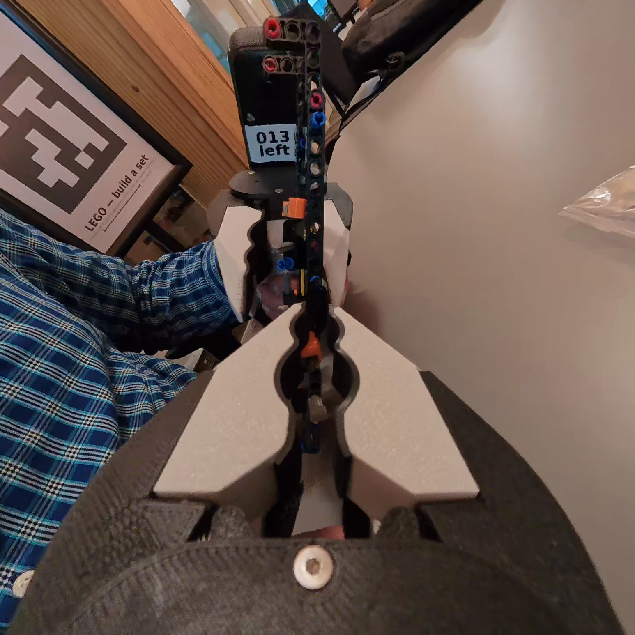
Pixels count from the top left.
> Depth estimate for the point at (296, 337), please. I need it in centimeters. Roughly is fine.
11 cm
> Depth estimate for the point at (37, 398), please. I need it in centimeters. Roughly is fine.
21 cm
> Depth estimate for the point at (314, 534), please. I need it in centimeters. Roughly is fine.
17 cm
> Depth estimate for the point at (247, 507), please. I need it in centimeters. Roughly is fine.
6 cm
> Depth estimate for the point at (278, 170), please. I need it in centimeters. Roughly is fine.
27 cm
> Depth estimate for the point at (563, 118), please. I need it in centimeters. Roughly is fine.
25 cm
